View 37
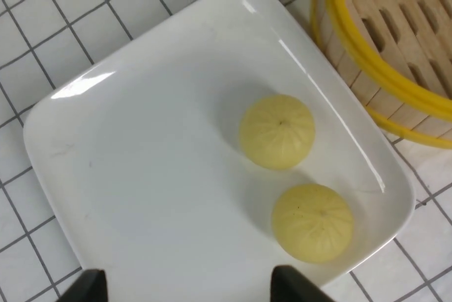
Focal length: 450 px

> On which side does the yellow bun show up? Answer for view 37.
right
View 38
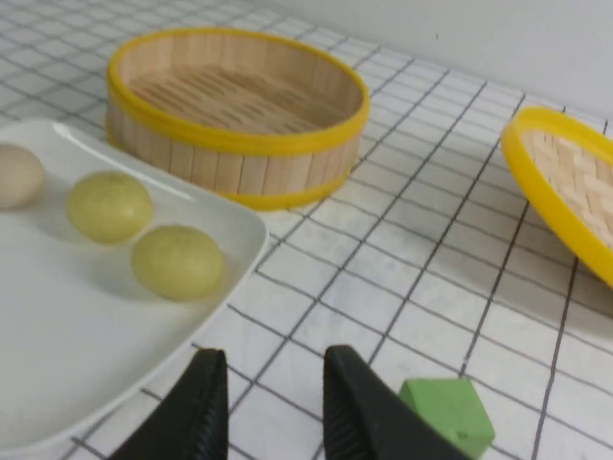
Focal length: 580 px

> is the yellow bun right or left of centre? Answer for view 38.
left
